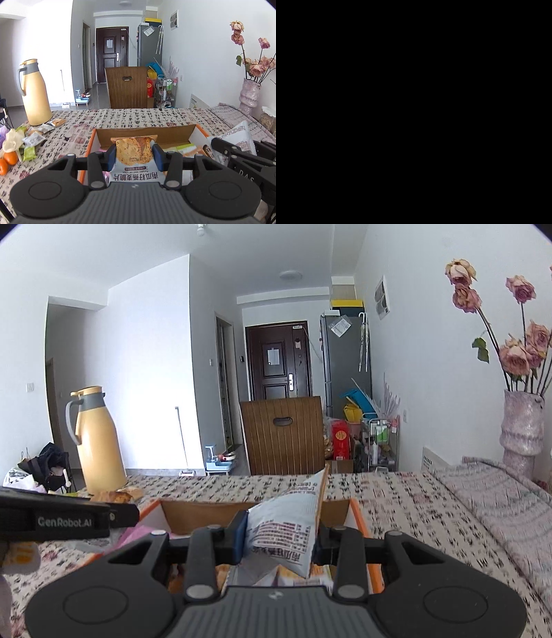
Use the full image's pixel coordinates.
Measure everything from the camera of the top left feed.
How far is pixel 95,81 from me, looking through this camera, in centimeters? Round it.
442 centimeters.

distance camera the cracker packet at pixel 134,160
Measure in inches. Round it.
5 inches.

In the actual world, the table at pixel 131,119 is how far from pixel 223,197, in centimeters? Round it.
54 centimeters.

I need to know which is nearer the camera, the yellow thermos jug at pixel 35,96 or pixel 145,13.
The yellow thermos jug at pixel 35,96.

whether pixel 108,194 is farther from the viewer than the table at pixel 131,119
No.

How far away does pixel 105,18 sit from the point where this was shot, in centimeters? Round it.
355 centimeters.

